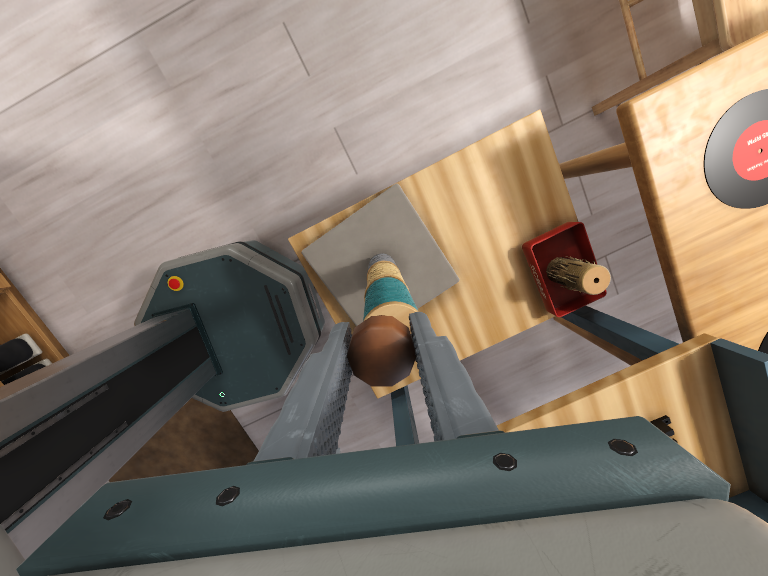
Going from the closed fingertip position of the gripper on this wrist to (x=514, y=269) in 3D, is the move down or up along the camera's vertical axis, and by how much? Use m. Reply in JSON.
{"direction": "up", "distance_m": 0.073}

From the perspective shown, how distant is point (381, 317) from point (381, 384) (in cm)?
3.8

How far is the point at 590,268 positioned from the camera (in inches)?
22.94

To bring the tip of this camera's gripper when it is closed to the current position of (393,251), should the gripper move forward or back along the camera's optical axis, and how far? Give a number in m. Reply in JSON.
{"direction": "forward", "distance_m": 0.455}

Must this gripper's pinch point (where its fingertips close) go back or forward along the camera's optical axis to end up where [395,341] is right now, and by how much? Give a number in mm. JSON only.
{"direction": "back", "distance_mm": 38}

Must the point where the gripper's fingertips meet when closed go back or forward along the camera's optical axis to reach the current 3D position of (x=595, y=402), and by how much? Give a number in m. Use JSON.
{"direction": "forward", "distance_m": 0.300}

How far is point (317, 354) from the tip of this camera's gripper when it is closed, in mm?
58

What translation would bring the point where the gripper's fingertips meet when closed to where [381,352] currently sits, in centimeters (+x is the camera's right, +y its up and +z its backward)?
(0.0, -0.4, 4.0)

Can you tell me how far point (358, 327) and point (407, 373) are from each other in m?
0.038

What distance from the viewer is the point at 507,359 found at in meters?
1.362

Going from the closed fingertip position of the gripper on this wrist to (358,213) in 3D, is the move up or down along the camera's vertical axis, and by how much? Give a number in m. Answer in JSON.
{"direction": "up", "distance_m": 0.185}

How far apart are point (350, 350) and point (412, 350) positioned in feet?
0.113

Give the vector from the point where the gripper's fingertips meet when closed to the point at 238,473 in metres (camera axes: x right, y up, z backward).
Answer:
(-0.032, -0.012, 0.134)

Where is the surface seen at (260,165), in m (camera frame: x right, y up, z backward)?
(-0.459, 0.456, -1.155)

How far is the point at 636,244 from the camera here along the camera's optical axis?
1.269 meters

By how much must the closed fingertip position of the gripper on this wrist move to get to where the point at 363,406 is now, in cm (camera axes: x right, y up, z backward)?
(-9.0, -49.9, -118.2)

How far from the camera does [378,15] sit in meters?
1.064

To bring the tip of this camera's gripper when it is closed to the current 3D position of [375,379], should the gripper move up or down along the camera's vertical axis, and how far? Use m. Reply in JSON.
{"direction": "down", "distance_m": 0.020}

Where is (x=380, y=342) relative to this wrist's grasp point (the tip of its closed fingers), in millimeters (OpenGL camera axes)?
(0, 1, 40)

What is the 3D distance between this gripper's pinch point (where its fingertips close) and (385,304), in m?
0.066
